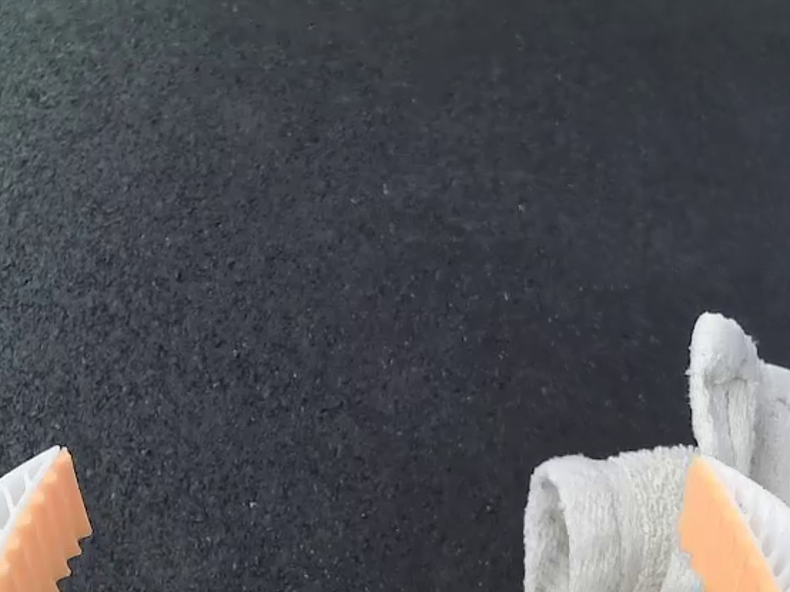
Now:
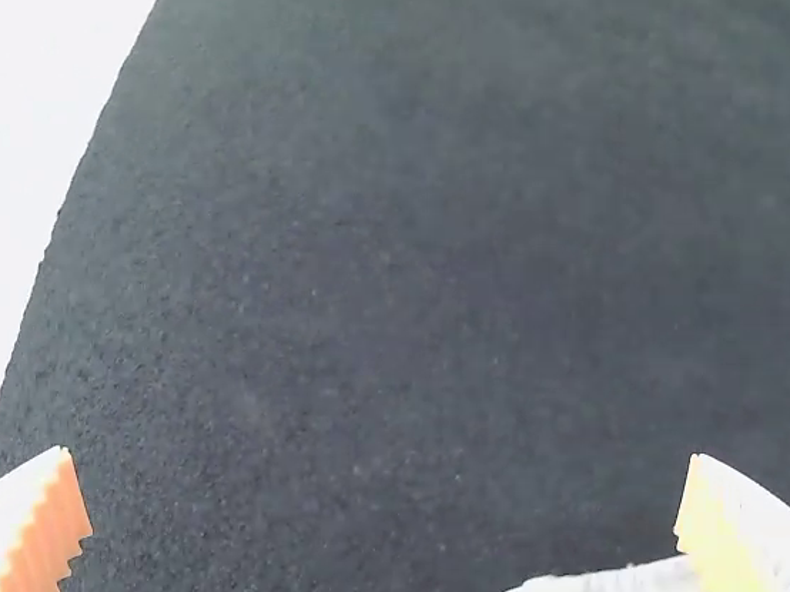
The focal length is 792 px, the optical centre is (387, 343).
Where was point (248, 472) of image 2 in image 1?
[240, 194]
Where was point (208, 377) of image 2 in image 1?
[193, 81]
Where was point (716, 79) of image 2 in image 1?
out of view
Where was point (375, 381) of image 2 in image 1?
[412, 85]
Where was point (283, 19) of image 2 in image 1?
out of view
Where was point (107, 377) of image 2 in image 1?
[64, 91]
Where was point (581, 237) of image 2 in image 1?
out of view
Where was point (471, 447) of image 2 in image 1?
[538, 170]
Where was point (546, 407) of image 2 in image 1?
[630, 133]
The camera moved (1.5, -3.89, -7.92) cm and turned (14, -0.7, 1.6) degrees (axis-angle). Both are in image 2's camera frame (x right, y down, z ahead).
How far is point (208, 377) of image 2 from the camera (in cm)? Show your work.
Same point in image 1: (193, 81)
Lens distortion: too large to triangulate
Depth ≈ 33.6 cm
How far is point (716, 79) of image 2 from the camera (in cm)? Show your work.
Same point in image 1: out of view, so can't triangulate
Depth ≈ 49.1 cm
